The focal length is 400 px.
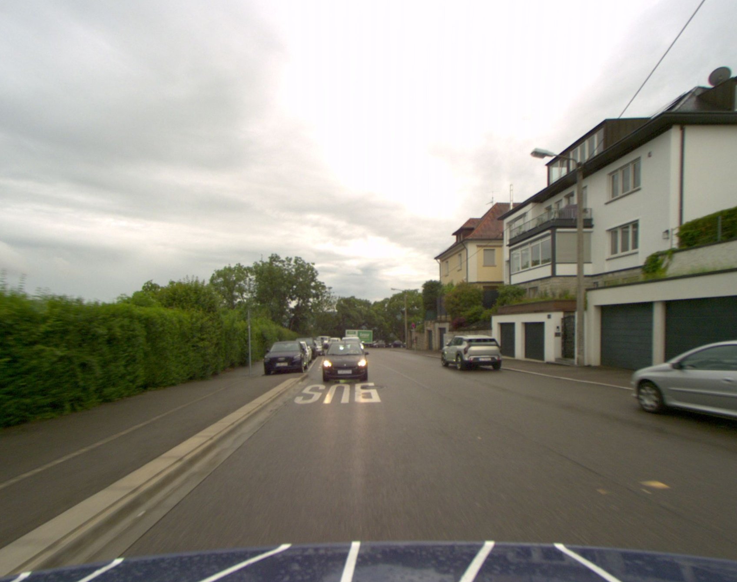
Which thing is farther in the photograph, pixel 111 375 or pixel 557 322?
pixel 557 322

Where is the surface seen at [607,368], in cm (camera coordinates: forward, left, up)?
(1535, -924, -307)

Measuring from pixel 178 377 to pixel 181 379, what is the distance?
224 millimetres

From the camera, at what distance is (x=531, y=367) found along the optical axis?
1842cm

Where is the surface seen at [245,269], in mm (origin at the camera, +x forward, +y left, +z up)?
(70368, 21909, 3550)

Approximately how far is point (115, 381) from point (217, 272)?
190 ft

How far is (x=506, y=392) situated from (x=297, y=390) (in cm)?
646

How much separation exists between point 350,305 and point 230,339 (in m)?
59.5

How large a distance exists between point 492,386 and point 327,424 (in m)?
6.88

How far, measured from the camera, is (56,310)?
7075 mm

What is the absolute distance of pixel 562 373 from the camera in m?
15.4

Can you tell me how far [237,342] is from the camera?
841 inches

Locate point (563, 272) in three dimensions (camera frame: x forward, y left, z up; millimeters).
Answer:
(24686, -11764, 955)

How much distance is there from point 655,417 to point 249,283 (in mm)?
64377

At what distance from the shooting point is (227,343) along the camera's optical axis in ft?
63.1

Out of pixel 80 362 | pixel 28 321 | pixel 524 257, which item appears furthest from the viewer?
pixel 524 257

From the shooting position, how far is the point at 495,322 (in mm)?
25233

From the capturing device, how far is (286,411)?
29.5 feet

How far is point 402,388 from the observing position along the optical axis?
12.6 metres

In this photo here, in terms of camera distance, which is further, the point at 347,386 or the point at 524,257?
the point at 524,257

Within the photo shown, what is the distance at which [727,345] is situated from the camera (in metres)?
10.8

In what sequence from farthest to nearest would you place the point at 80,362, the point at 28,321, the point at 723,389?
the point at 80,362, the point at 28,321, the point at 723,389

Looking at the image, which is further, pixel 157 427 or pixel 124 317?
pixel 124 317
